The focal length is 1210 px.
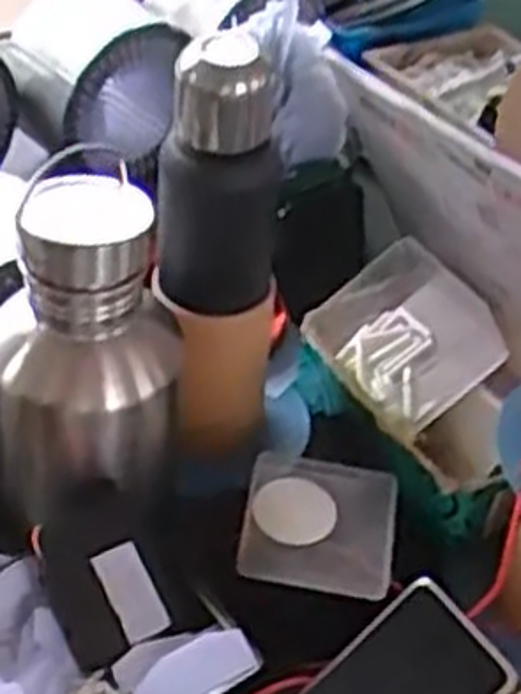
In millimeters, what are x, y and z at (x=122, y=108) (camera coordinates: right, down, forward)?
(-118, -203, 1047)

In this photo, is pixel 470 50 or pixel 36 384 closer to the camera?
pixel 36 384

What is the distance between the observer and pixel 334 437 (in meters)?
0.835

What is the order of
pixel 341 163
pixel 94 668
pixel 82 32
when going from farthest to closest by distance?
pixel 82 32 → pixel 341 163 → pixel 94 668

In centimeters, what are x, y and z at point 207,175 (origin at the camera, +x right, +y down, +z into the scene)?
(-3.2, -10.2, 73.2)

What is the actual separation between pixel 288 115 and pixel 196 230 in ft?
0.799

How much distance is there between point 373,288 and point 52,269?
295mm

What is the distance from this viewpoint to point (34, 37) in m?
1.115

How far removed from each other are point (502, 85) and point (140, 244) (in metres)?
0.573

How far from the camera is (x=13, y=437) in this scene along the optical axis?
2.468ft

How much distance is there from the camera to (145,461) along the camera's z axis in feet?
2.398

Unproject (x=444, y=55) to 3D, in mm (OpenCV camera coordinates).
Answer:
(182, -290, 1242)

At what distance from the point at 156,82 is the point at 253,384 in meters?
0.316

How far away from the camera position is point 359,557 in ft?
2.531

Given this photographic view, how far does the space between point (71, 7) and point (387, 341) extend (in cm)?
45.0

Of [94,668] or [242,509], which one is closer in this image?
[94,668]

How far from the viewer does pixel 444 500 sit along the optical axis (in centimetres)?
79.0

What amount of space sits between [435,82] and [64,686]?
0.783 m

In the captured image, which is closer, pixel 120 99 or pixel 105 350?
pixel 105 350

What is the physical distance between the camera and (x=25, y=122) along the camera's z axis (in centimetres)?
105.0

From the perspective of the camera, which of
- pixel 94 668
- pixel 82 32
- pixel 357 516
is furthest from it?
pixel 82 32

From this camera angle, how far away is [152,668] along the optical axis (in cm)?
67.1

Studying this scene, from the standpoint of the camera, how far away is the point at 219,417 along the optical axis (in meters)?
0.859
